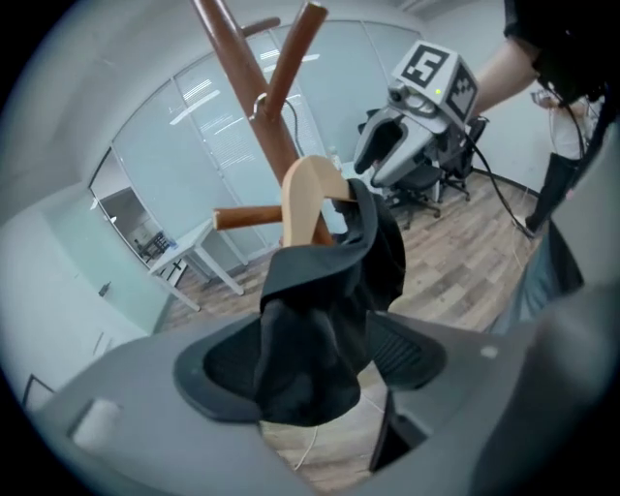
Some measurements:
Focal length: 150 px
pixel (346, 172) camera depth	982 mm
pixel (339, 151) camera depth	1461 mm
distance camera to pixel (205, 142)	1118 mm
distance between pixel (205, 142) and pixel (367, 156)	1759 mm
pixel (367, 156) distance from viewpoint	192 mm
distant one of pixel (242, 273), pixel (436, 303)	pixel (242, 273)
